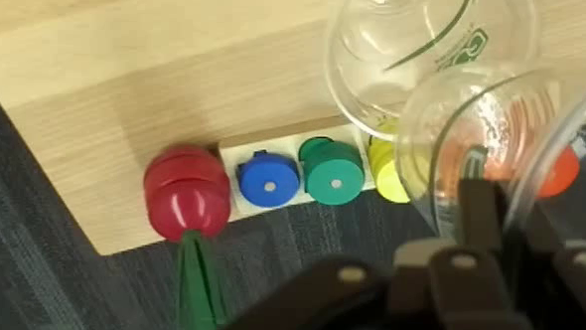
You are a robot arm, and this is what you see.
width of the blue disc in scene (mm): 37
